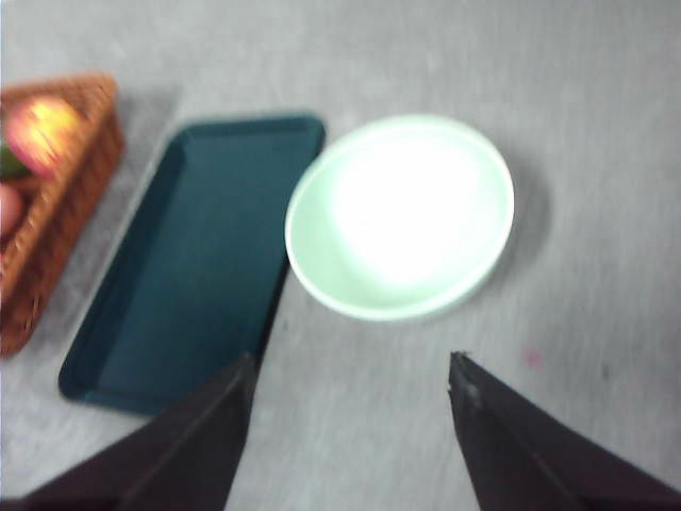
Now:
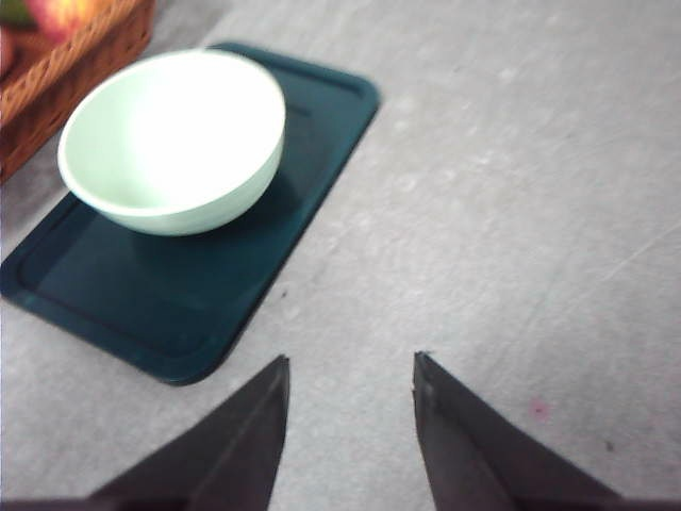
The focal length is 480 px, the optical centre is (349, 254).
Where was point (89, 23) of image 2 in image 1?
[67, 156]
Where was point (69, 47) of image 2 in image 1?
[57, 181]
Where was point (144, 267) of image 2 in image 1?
[167, 342]
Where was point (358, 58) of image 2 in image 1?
[299, 96]
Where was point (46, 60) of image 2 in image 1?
[39, 199]
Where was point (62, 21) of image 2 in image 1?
[46, 161]
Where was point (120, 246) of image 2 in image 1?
[145, 330]
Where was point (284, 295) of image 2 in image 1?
[286, 327]
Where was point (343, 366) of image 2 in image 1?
[350, 374]
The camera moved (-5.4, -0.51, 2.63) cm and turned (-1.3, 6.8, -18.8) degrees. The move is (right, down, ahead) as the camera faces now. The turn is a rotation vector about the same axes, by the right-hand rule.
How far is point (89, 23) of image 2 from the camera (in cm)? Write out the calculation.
Same point in image 1: (67, 156)
Lens distortion: small
Corrected for the turn = (67, 156) rotated by (1.3, -6.8, 18.8) degrees = (37, 34)
Shift in x = 37 - 89 = -52 px
Pixels from centre = 37 - 349 = -312 px
Depth = (focal length × move right - pixels from centre × move ahead) / shift = (480 × (-5.4) - (-312) × 2.63) / (-52) = (-2592 - (-820.56)) / (-52) = -1771.44 / (-52) = 34.1 cm
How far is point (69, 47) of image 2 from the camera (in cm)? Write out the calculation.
Same point in image 1: (57, 181)
Lens distortion: small
Corrected for the turn = (57, 181) rotated by (1.3, -6.8, 18.8) degrees = (17, 55)
Shift in x = 17 - 69 = -52 px
Pixels from centre = 17 - 349 = -332 px
Depth = (focal length × move right - pixels from centre × move ahead) / shift = (480 × (-5.4) - (-332) × 2.63) / (-52) = (-2592 - (-873.16)) / (-52) = -1718.84 / (-52) = 33.1 cm
